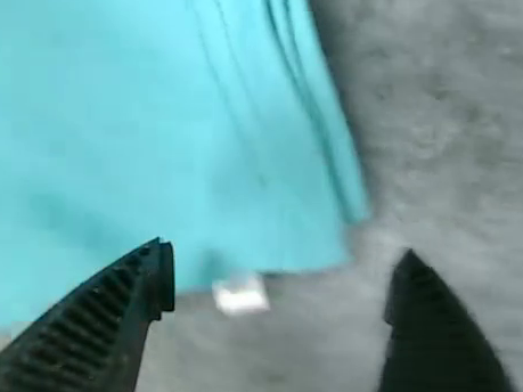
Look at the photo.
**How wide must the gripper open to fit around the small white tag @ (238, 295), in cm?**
It measures about 1.7 centimeters.

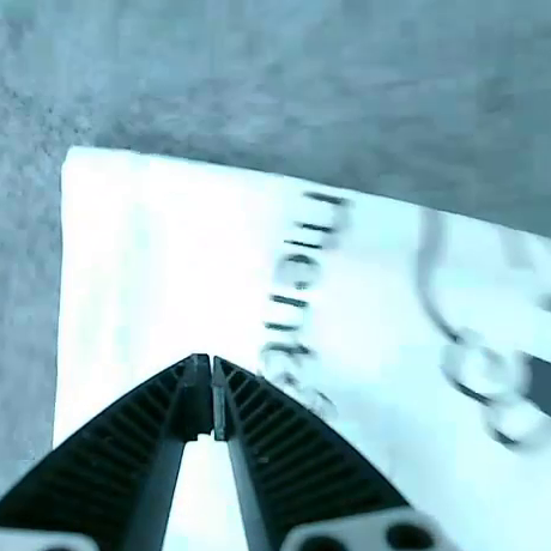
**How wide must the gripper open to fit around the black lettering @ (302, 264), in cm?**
It measures about 1.1 centimeters.

